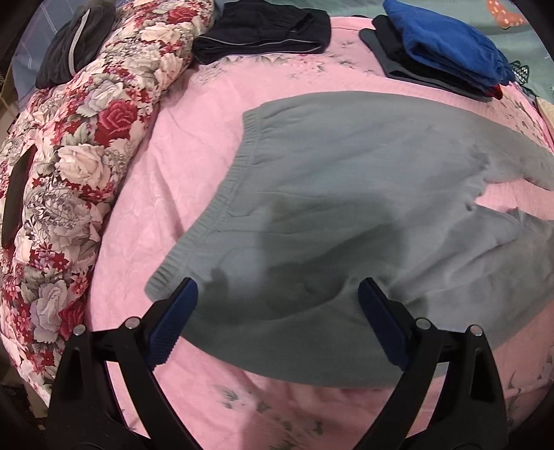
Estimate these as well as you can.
Of the surface at (425, 273) and the surface at (390, 103), the one sitting further away is the surface at (390, 103).
Relative to the camera, the surface at (447, 146) sits at a depth of 17.6 cm.
Taking depth into account, the surface at (391, 118) and the surface at (154, 223) are 28.1 cm apart.
The range from the camera to the surface at (190, 389) is 11.3 cm.
Of the surface at (141, 337) and the surface at (391, 118), the one with the larger depth is the surface at (391, 118).
The distance from the camera to the surface at (154, 223) comes out to 18.5 cm.
